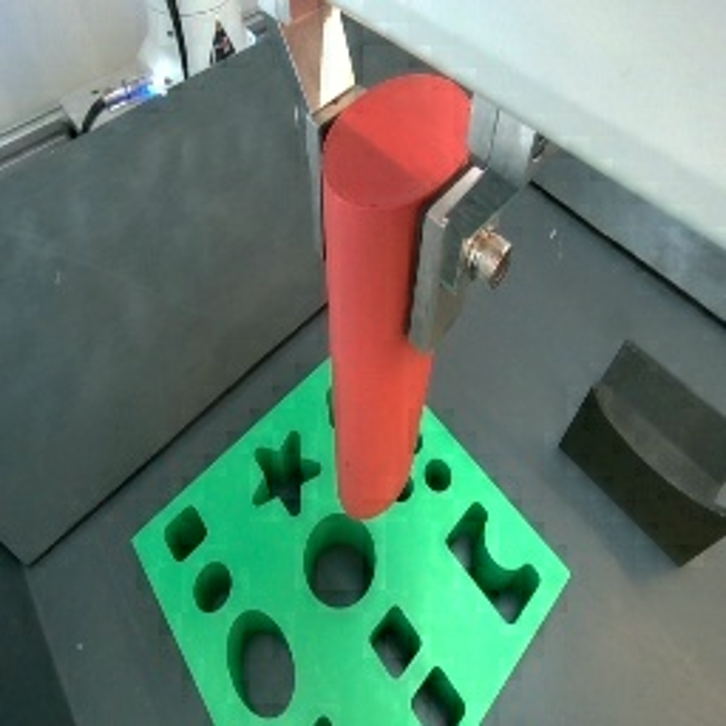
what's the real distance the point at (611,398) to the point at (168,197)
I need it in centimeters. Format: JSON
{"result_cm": 44.4}

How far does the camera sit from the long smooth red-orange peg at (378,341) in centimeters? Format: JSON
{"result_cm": 14.1}

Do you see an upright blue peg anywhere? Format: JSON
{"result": false}

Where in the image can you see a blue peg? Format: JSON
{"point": null}

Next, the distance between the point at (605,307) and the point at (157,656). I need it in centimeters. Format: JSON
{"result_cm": 51.3}

